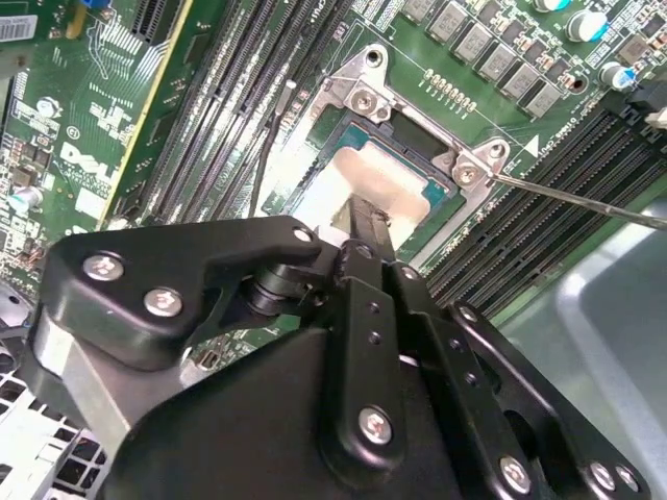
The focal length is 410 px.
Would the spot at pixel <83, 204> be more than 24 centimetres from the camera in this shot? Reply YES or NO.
NO
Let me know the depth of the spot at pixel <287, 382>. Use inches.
2.8 inches
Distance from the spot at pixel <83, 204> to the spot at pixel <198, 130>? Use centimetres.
6.9 centimetres
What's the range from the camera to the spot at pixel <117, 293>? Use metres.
0.065 metres
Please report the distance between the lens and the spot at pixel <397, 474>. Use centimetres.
6.5 centimetres
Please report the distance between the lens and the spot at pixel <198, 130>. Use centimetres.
15.8 centimetres
